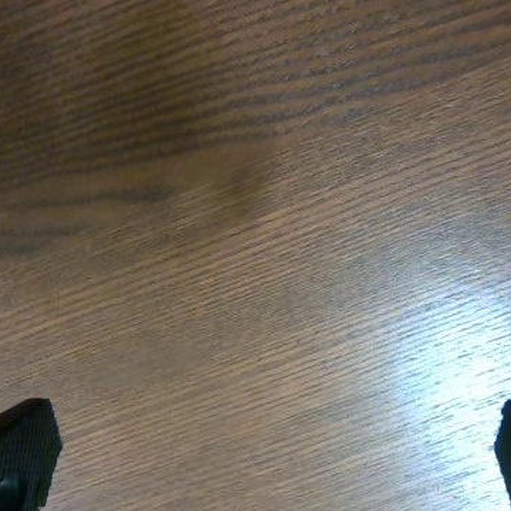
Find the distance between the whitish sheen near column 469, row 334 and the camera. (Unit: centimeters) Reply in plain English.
The whitish sheen near column 469, row 334 sits 18.1 cm from the camera.
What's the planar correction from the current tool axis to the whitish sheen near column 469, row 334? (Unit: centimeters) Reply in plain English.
The alignment correction needed for the whitish sheen near column 469, row 334 in the gripper's frame is 7.7 cm right and 3.3 cm down.
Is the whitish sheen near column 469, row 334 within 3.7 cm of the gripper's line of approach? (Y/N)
N
